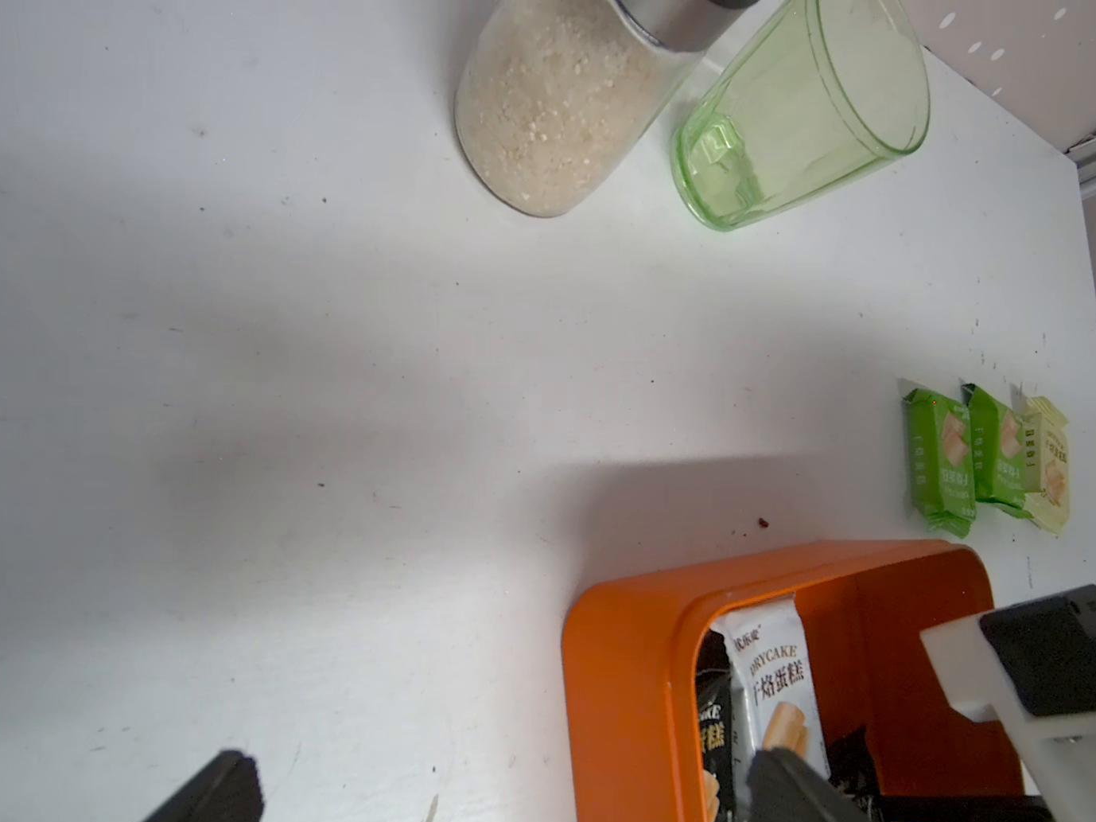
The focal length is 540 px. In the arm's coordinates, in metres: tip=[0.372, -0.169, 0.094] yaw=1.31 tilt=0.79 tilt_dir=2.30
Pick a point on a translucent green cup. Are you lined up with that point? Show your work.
Translucent green cup: pixel (815, 107)
Where the gripper would land if lowered vertically: (381, 683)
Gap right in the image ~ 0.130 m
Gap up in the image ~ 0.185 m
Image right, in the arm's axes = (cos(yaw), sin(yaw)) = (cos(1.31), sin(1.31)) = (0.258, 0.966)
Image up, in the arm's axes = (-sin(yaw), cos(yaw)) = (-0.966, 0.258)
Move = gap right * image right + gap up * image up = 0.130 * (0.258, 0.966) + 0.185 * (-0.966, 0.258) = (-0.145, 0.173) m
Target = tip + move = (0.372, -0.169) + (-0.145, 0.173) = (0.227, 0.004) m
Distance to move = sqrt((-0.145)**2 + 0.173**2) = 0.226 m
Lined up (within 0.02 m)? 0.226 >= 0.02, so no
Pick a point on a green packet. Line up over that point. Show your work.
Green packet: pixel (996, 422)
Where the gripper would land if lowered vertically: (381, 683)
Gap right in the image ~ 0.398 m
Gap up in the image ~ 0.119 m
Image right, in the arm's axes = (cos(yaw), sin(yaw)) = (cos(1.31), sin(1.31)) = (0.258, 0.966)
Image up, in the arm's axes = (-sin(yaw), cos(yaw)) = (-0.966, 0.258)
Move = gap right * image right + gap up * image up = 0.398 * (0.258, 0.966) + 0.119 * (-0.966, 0.258) = (-0.012, 0.415) m
Target = tip + move = (0.372, -0.169) + (-0.012, 0.415) = (0.360, 0.246) m
Distance to move = sqrt((-0.012)**2 + 0.415**2) = 0.415 m
Lined up before moving (within 0.02 m)? 0.415 >= 0.02, so no
